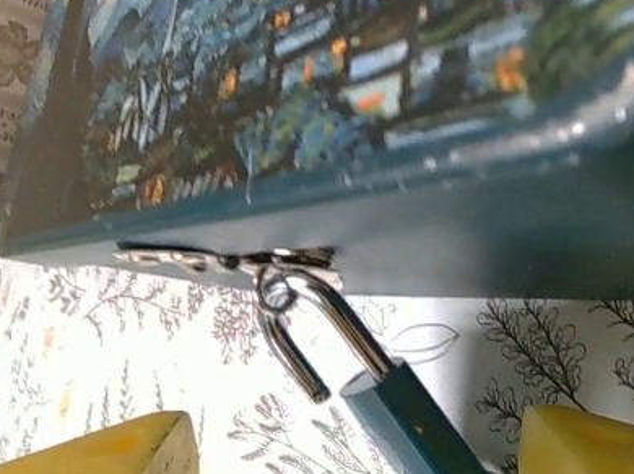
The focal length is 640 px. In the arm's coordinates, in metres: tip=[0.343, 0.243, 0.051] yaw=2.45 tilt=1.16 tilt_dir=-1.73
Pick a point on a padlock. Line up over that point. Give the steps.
Padlock: pixel (387, 398)
Spot straight below the gripper: (383, 439)
Gap right in the image ≈ 0.005 m
Gap up in the image ≈ 0.005 m
Image right, in the arm's axes = (cos(yaw), sin(yaw)) = (cos(2.45), sin(2.45)) = (-0.770, 0.638)
Image up, in the arm's axes = (-sin(yaw), cos(yaw)) = (-0.638, -0.770)
Move = gap right * image right + gap up * image up = 0.005 * (-0.770, 0.638) + 0.005 * (-0.638, -0.770) = (-0.007, -0.001) m
Target = tip + move = (0.343, 0.243) + (-0.007, -0.001) = (0.336, 0.242) m
Distance to move = sqrt((-0.007)^2 + (-0.001)^2) = 0.007 m
Already lined up (within 0.02 m)? 0.007 < 0.02, so yes
